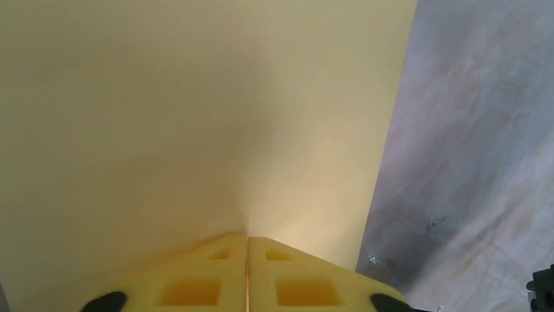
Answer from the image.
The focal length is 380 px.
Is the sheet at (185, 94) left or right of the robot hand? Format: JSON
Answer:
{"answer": "left"}
